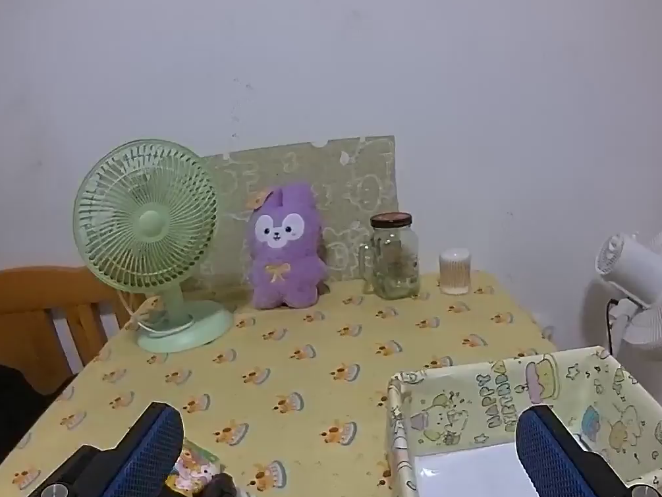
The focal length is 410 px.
Prompt: Measure the width of the purple plush rabbit from the image.
[a] 24.1 cm
[b] 6.6 cm
[c] 12.6 cm
Response: c

Prompt: Longest visible extent of the purple plush rabbit?
[a] 14.9 cm
[b] 22.3 cm
Response: b

Prompt: In this image, which is closer: the green desk fan or the purple plush rabbit?
[a] the green desk fan
[b] the purple plush rabbit
Response: a

